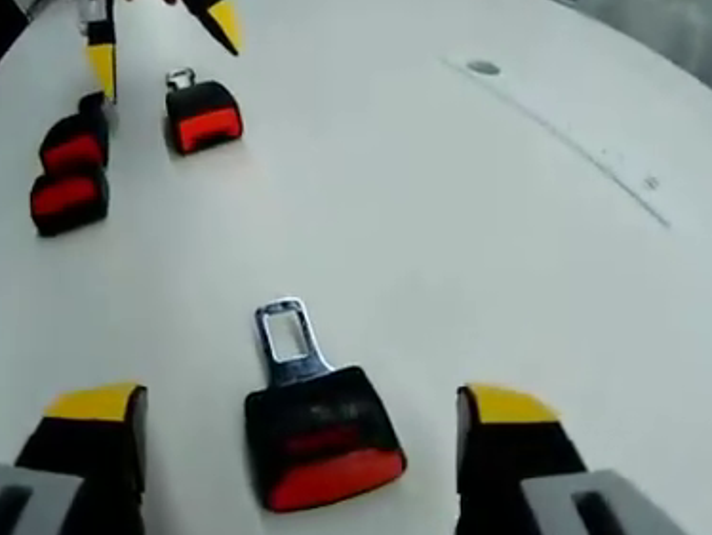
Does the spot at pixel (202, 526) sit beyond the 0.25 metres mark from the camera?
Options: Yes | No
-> No
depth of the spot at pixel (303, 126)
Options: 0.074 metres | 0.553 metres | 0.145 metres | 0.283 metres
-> 0.283 metres
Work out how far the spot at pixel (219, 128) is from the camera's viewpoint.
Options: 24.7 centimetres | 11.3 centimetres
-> 24.7 centimetres
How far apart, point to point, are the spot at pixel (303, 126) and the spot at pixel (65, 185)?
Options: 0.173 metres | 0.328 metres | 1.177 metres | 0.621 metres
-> 0.173 metres
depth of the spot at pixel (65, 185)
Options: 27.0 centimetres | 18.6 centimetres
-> 18.6 centimetres
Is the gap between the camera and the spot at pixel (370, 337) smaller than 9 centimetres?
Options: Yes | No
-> No
